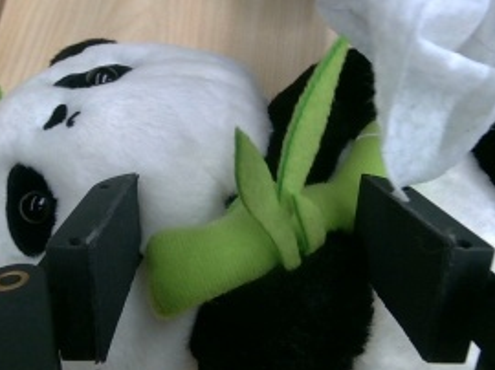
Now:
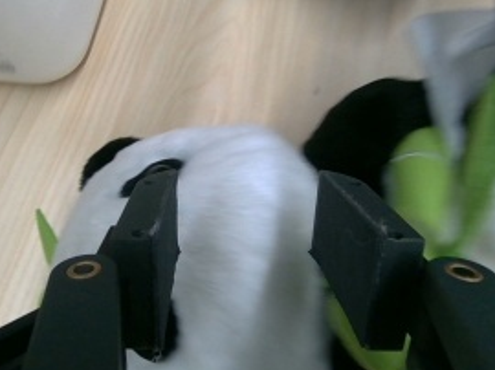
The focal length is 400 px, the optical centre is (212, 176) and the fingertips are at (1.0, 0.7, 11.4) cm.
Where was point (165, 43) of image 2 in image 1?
[76, 35]
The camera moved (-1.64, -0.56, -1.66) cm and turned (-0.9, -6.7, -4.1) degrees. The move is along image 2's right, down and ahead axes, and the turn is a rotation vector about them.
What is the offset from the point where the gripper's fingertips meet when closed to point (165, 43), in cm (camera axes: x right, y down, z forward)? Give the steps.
Same point in image 1: (76, 35)
Lens distortion: small
Corrected for the turn = (76, 35) rotated by (0.9, 6.7, 4.1) degrees = (136, 25)
Parallax in x = 136 - 165 = -29 px
Pixels from centre = 136 - 212 = -76 px
Depth = (focal length × move right - pixels from centre × move ahead) / parallax = (400 × (-1.64) - (-76) × (-1.66)) / (-29) = (-656 - 126.16) / (-29) = -782.16 / (-29) = 27.0 cm
Right of the camera = (x - centre x) × depth / focal length = (165 - 212) × 27.0 / 400 = -3.2 cm
Down from the camera = (y - centre y) × depth / focal length = (43 - 176) × 27.0 / 400 = -9.0 cm
Offset = (right, down, depth) - fingertips = (-3.2, -9.0, 27.0) - (1.0, 0.7, 11.4) = (-4.2, -9.7, 15.6) cm
Would closing now pinch that exact spot? no
